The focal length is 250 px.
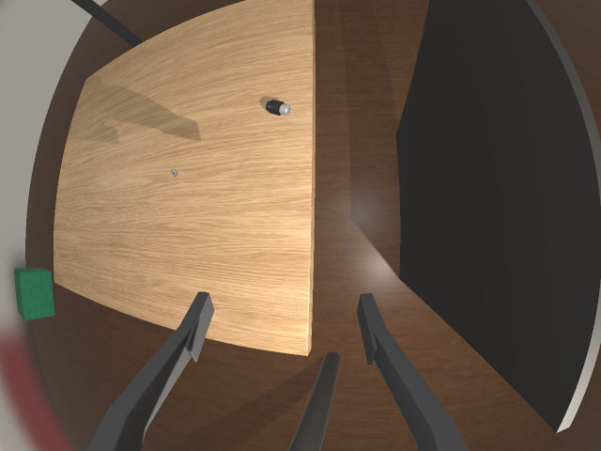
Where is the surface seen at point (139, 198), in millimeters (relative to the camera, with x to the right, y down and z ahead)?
(-311, -52, 417)

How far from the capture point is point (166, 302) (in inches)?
15.21

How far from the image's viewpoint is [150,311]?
395 mm

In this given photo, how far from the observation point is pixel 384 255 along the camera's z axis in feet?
3.810

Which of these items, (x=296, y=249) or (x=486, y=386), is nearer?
(x=296, y=249)

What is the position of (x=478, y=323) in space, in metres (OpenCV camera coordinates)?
(0.283, 0.156, 0.309)

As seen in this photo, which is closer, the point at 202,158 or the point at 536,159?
the point at 536,159

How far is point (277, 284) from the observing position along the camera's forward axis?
34.2 cm

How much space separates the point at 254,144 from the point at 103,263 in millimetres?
429

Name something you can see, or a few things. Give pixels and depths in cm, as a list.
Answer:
- plug (277, 107): 33.8 cm

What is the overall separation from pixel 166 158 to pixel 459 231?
0.572m

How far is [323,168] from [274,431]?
1617 millimetres

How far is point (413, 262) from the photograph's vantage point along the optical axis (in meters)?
0.839

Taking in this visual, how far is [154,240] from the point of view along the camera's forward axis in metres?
0.400

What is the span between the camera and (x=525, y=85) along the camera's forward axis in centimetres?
16.9

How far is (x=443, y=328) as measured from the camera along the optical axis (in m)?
1.060

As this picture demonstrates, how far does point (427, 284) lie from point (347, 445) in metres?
1.269

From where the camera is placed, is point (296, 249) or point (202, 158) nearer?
point (296, 249)
